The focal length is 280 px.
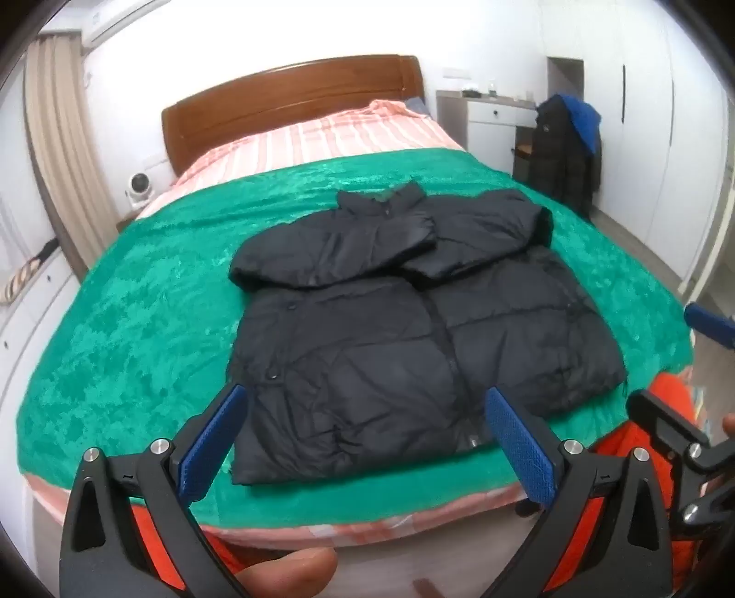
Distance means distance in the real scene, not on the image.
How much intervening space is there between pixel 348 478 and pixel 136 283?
2.343ft

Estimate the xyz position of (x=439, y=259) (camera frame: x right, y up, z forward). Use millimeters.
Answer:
(115, 68, 412)

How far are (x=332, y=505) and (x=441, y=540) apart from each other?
0.571 metres

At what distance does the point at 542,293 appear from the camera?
1.149 ft

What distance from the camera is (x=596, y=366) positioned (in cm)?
27.1

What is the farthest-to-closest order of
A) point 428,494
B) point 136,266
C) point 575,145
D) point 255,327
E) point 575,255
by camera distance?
point 575,145
point 136,266
point 575,255
point 255,327
point 428,494

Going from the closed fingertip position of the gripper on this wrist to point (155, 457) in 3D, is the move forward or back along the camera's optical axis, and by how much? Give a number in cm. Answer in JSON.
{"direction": "back", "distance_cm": 6.9}

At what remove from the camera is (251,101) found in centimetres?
146.7

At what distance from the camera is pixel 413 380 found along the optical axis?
0.295m

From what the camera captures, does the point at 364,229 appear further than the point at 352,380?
Yes

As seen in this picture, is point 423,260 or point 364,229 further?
point 364,229

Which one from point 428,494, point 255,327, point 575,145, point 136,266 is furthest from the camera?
point 575,145

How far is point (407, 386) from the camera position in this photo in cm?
29.1

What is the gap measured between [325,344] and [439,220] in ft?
1.127

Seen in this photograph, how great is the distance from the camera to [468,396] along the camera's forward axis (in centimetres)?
28.3

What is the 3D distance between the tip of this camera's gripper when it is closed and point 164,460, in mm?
94

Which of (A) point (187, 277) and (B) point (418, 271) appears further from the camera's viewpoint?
(A) point (187, 277)

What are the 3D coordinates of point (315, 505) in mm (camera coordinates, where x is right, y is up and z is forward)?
(-53, -222, 253)

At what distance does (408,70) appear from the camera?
4.987ft

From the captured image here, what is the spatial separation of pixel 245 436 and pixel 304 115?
6.517ft

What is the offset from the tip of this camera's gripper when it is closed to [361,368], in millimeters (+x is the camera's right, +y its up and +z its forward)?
(-2, -36, 177)

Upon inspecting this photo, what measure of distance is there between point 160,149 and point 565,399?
2.600 m

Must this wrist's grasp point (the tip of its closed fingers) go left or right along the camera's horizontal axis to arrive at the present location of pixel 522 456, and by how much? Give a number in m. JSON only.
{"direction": "right", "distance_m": 0.057}

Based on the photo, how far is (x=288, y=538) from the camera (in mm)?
247

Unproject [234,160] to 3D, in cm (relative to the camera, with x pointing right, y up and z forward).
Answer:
(-74.9, 83.9, 136.9)

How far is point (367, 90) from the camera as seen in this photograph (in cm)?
158.0

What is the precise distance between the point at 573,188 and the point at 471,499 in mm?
2091
